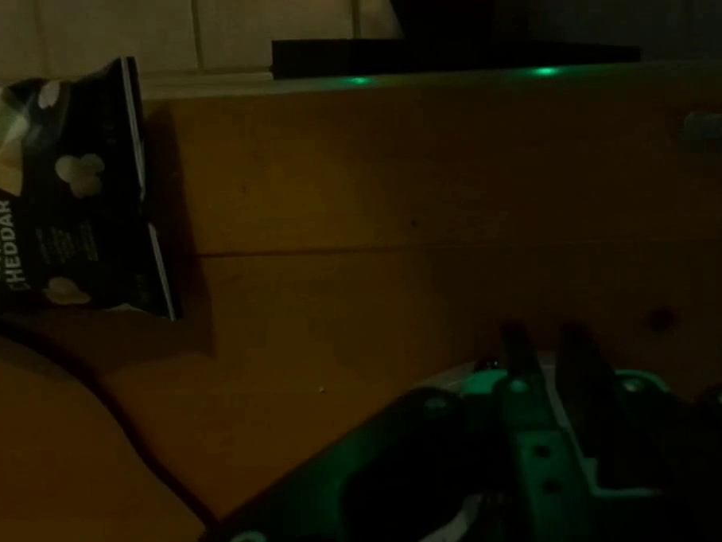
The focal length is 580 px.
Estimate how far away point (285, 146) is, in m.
0.30
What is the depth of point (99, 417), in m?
0.33
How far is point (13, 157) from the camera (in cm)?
26.1
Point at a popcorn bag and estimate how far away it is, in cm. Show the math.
Pixel: (47, 200)
Opposite edges: (53, 79), (53, 305)
Apparent size = 305 - 79 = 226 px
Real size ≈ 10.4 cm
Distance = focal length × real size / apparent size = 580 × 10.4 / 226 = 26.7 cm
